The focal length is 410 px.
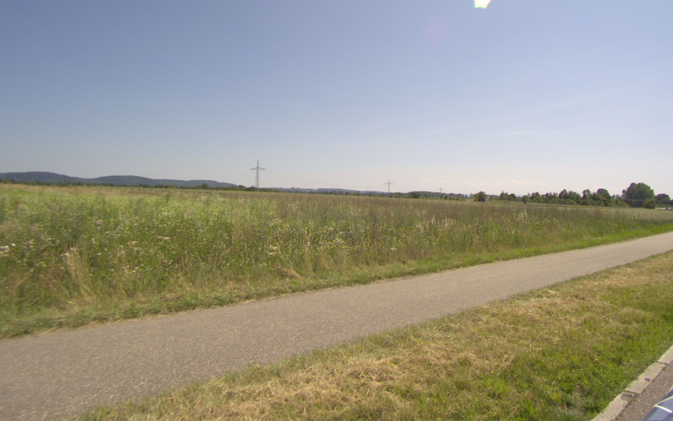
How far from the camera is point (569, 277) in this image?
33.9 feet

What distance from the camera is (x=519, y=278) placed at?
396 inches

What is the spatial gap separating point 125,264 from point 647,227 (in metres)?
36.7

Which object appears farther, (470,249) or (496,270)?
(470,249)

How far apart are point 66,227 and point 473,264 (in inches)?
447

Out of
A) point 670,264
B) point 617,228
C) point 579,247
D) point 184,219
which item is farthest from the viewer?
point 617,228

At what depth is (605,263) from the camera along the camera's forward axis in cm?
1304

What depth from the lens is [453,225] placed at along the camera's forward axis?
15.8m

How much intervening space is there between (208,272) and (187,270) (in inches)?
35.5

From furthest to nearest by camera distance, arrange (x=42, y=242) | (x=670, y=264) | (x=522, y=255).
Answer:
(x=522, y=255)
(x=670, y=264)
(x=42, y=242)

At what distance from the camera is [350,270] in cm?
1004

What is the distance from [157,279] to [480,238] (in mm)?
12270

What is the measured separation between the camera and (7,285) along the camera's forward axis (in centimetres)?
660

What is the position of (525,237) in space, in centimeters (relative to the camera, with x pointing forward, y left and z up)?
(1681, -784, -109)

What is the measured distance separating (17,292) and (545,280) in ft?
35.3

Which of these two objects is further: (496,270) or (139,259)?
(496,270)

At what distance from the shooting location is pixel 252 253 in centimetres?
1073

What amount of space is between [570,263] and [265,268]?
9580 millimetres

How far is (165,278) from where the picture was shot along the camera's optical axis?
845cm

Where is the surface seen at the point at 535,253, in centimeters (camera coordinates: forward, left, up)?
(1480, -729, -152)

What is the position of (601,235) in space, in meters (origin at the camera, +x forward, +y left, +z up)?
(23.36, -15.32, -1.41)

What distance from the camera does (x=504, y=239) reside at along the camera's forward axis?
15868 millimetres

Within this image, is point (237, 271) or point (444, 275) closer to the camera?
point (237, 271)
